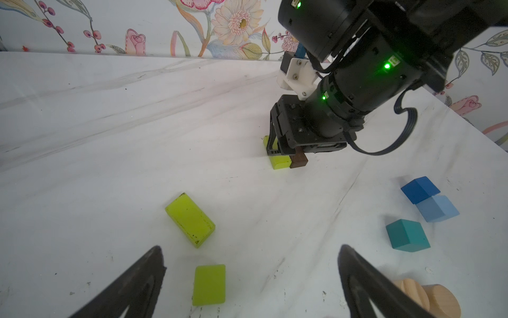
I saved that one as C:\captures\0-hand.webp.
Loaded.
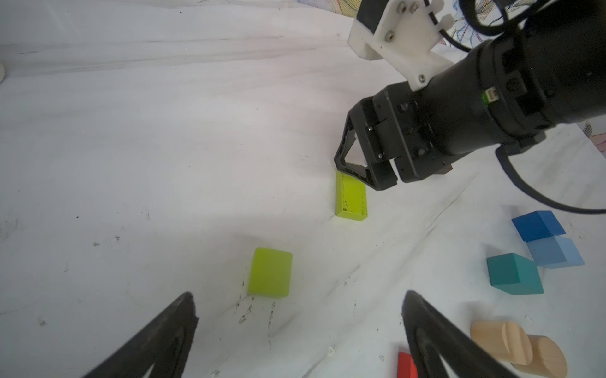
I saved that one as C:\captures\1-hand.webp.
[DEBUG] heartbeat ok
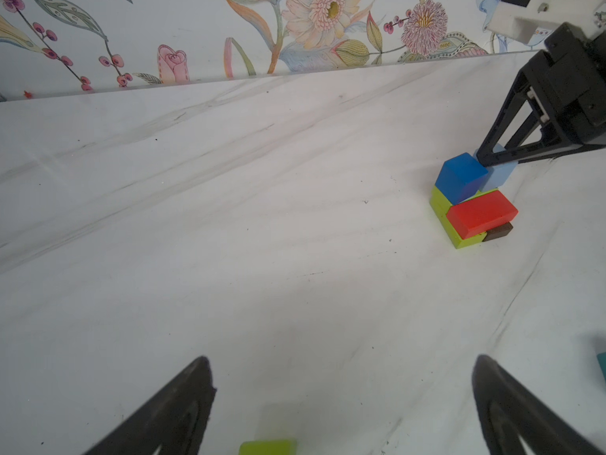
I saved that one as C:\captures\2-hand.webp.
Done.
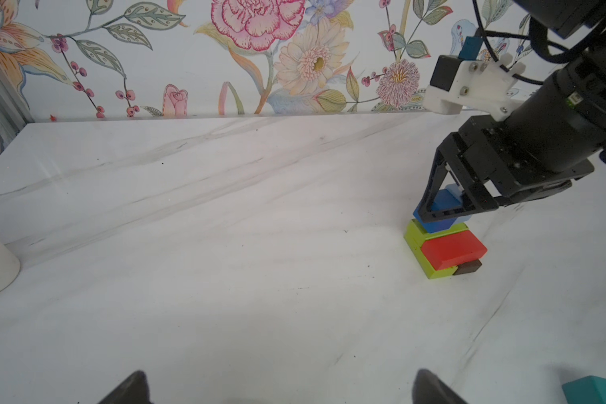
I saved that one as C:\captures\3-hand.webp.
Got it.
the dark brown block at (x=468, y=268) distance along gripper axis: 7.4 inches.
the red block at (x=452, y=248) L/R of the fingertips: Right.
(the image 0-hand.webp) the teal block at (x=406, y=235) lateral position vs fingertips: 8.2 inches to the right.
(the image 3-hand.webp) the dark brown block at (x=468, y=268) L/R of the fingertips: Right.
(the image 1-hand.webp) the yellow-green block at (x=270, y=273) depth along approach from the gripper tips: 2.1 inches.
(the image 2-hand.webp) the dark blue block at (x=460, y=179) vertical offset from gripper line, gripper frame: 0.4 inches up.
